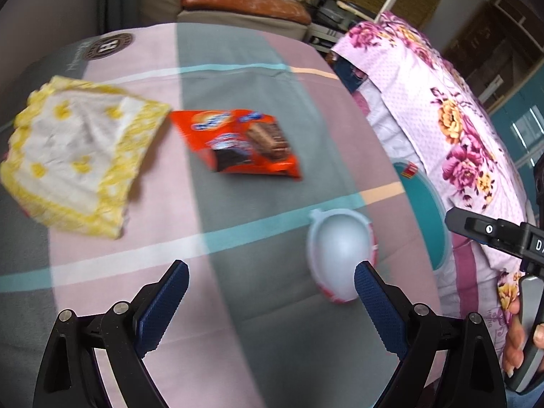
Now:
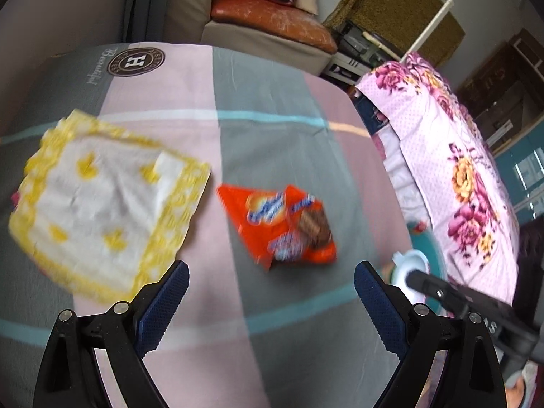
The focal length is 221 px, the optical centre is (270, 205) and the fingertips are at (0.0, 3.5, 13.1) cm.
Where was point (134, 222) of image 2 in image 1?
[99, 149]
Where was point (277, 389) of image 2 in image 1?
[248, 325]
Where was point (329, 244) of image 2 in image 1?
[287, 156]
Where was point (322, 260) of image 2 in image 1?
[280, 168]
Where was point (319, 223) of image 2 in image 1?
[274, 137]
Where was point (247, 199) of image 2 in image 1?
[195, 116]
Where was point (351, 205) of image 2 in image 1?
[317, 132]
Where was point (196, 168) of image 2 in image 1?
[156, 106]
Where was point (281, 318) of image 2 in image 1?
[244, 236]
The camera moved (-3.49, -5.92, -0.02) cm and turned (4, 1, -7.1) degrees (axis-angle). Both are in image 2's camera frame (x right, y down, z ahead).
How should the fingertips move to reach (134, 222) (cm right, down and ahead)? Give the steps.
Match in image 1: (99, 149)
Lens distortion: too large to triangulate
Depth by eye ≈ 12.3 cm
Right of the camera ≈ -8.8 cm
Down from the camera ≈ 1.1 cm
Offset = (right, down, depth) − fingertips = (-8.8, 1.1, 12.3) − (0.0, 3.5, 13.1) = (-8.8, -2.4, -0.8) cm
Between the fingers? no
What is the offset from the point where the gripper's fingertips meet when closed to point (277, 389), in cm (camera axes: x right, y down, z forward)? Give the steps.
Match in image 1: (248, 325)
Lens distortion: too large to triangulate
Depth by eye ≈ 13.0 cm
Right of the camera ≈ 0.6 cm
Down from the camera ≈ 14.7 cm
Offset = (right, down, depth) − fingertips = (0.6, 14.7, 13.0) − (0.0, 3.5, 13.1) = (0.6, 11.2, -0.1) cm
Between the fingers? no
